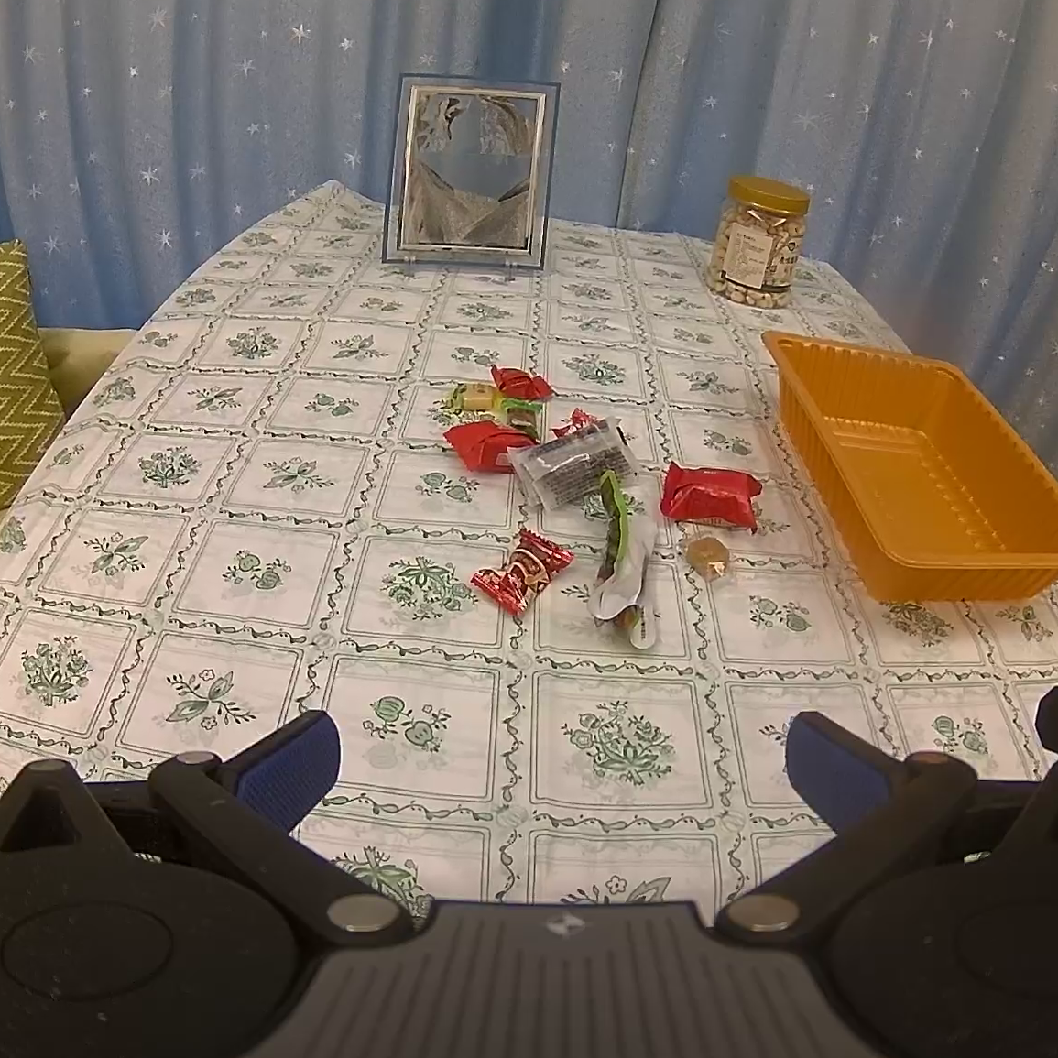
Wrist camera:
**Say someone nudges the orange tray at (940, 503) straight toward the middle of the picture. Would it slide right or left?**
Left.

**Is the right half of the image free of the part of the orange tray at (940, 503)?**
No.

